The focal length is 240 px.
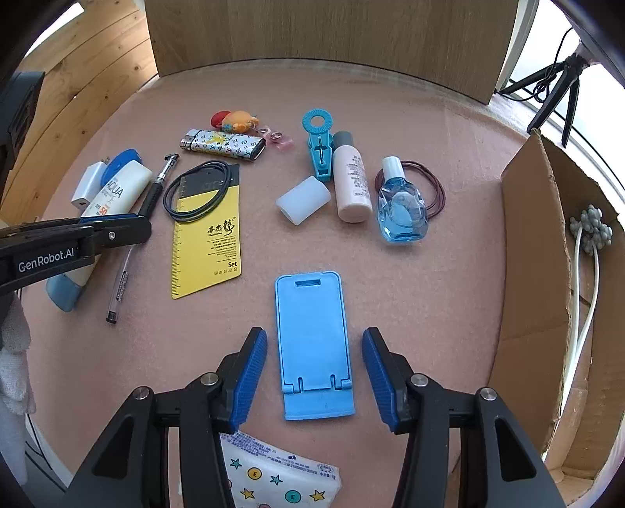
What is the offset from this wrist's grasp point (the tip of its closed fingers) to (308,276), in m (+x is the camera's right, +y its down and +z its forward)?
(-0.004, -0.033, 0.001)

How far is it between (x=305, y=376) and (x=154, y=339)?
98 millimetres

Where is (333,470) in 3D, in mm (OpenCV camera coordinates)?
(10, 100, 90)

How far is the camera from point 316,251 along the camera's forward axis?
140mm

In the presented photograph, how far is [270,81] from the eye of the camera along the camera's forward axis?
21.2 cm

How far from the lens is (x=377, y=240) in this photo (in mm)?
141

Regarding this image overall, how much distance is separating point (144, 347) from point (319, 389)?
0.114 m

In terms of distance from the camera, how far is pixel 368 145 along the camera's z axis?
0.168 metres

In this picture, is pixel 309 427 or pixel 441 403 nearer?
pixel 441 403

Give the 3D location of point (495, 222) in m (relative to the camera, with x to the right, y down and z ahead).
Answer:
(0.141, -0.037, 0.144)

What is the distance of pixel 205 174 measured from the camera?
163 millimetres

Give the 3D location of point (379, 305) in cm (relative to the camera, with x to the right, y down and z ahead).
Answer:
(3.6, 1.9, 12.9)

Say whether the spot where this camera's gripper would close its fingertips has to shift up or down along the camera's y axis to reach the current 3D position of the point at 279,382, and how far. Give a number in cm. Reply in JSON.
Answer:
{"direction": "down", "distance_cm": 2.2}

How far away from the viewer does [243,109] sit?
0.630 ft

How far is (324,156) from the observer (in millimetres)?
145

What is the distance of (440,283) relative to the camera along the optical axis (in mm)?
131

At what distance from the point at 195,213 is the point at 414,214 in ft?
0.462

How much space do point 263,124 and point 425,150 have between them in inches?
5.54

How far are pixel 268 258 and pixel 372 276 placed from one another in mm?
61

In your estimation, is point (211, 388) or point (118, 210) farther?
point (118, 210)

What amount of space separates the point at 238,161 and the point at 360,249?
0.377 feet

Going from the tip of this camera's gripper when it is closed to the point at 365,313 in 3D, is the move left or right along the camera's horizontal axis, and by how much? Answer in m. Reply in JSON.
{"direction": "right", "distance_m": 0.027}

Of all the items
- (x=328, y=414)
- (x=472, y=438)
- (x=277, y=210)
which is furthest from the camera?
(x=277, y=210)

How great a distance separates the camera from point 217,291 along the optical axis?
13.4cm

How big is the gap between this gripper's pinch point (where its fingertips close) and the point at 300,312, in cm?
1.8

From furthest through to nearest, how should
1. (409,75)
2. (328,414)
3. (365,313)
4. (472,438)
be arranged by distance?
(409,75), (365,313), (328,414), (472,438)

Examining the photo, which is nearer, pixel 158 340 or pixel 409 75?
pixel 158 340
